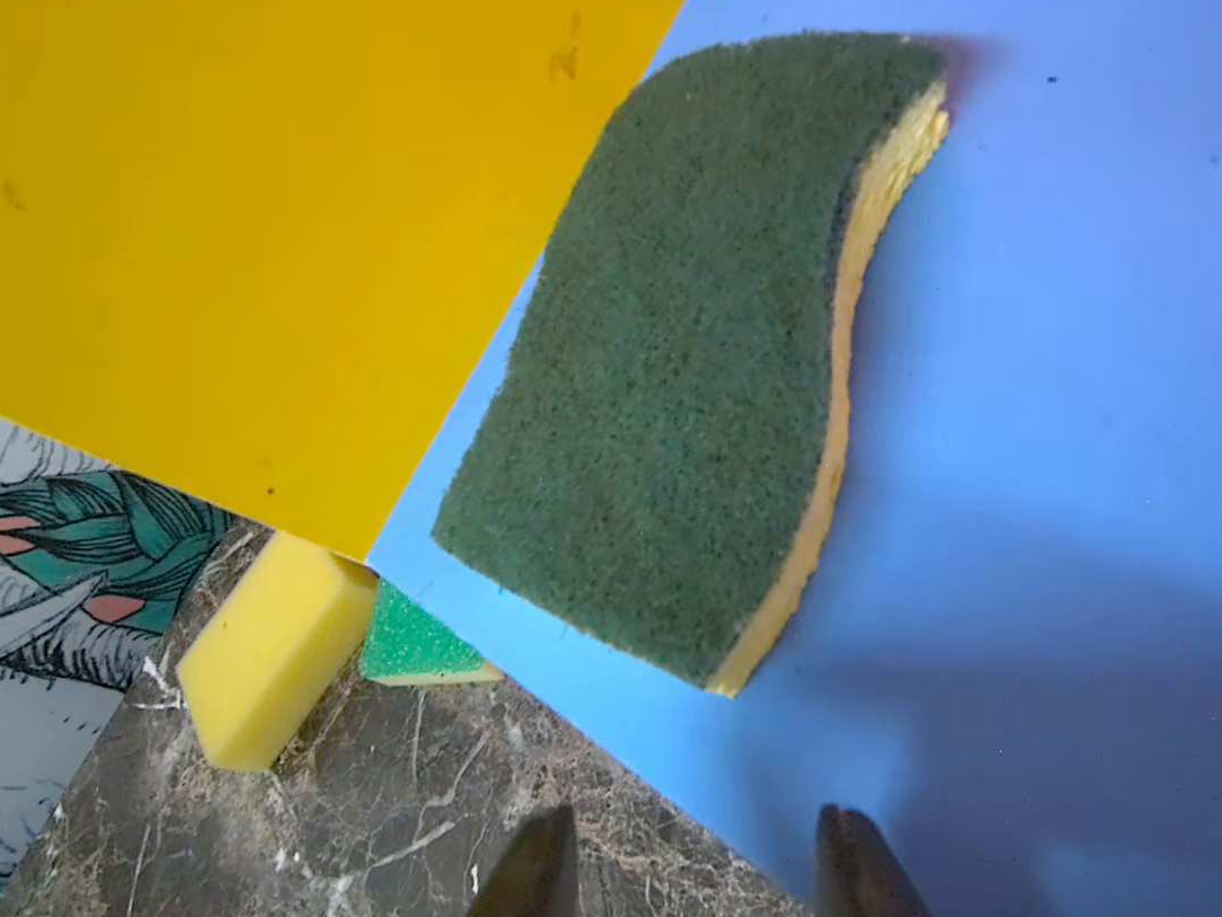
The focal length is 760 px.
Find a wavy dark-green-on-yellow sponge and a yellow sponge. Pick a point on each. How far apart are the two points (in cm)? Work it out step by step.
Wavy dark-green-on-yellow sponge: pixel (647, 477), depth ≈ 12.5 cm
Yellow sponge: pixel (286, 628), depth ≈ 36.3 cm
Difference in the image plane ≈ 20.4 cm
Depth difference = 36.3 - 12.5 = 23.8 cm
Total distance = √(difference in the image plane² + depth difference²) = √(20.4² + 23.8²) = 31.3 cm
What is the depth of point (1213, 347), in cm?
11.2
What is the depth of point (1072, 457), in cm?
11.5
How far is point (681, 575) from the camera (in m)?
0.12
